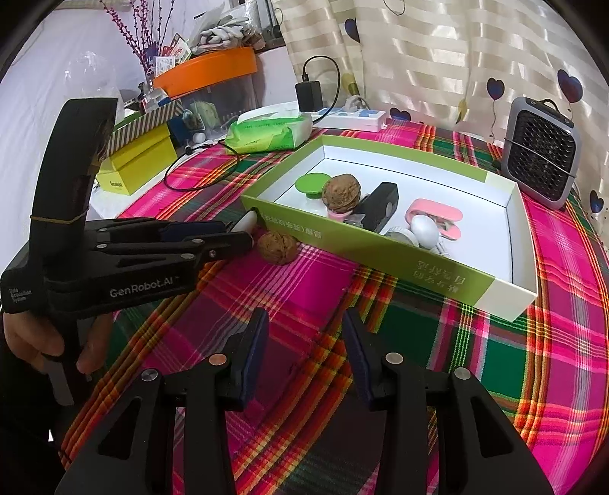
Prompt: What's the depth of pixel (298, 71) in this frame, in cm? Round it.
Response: 43 cm

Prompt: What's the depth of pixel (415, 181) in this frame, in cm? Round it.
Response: 23 cm

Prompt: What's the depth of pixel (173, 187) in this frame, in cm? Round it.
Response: 33 cm

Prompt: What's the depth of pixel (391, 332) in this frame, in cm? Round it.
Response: 13 cm

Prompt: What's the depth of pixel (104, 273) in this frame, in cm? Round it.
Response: 7 cm

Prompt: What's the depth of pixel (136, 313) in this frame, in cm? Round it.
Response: 17 cm

